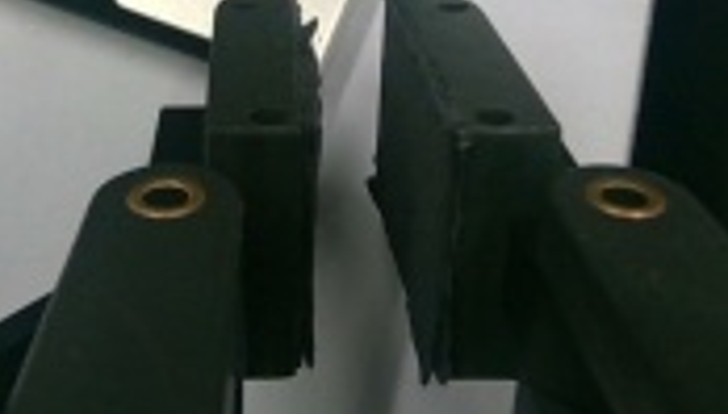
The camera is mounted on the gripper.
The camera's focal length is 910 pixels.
Determine whether pixel (403, 48) is positioned farther from the camera than pixel (10, 353). Write 1 for yes and 0 for no. -> 1
i need the depth for pixel (725, 315)
(Unit: millimeters) Number only. -> 65
Camera-to-pixel (299, 135) range in millimeters? Number only. -> 78
Say the depth of pixel (211, 223). (Unit: millimeters) Number only. -> 71
Work out how far pixel (449, 181) is from the camera's viewpoint. (Unit: millimeters) Number only. -> 80
Estimate depth: pixel (345, 395). (Unit: millimeters) Number only. -> 108
how far pixel (10, 353) from pixel (725, 315)
(Unit: millimeters) Number only. -> 51
